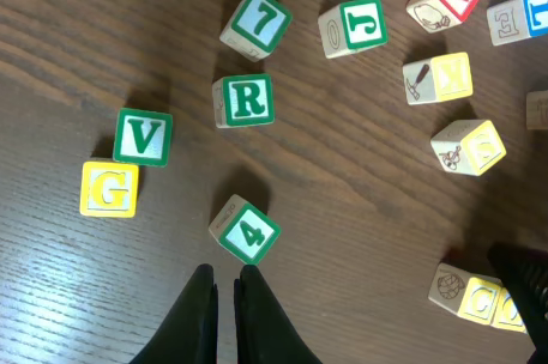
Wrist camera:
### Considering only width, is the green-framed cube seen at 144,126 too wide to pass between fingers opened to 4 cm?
no

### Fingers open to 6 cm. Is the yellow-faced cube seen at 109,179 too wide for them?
no

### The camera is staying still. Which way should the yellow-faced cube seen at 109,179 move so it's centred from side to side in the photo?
right

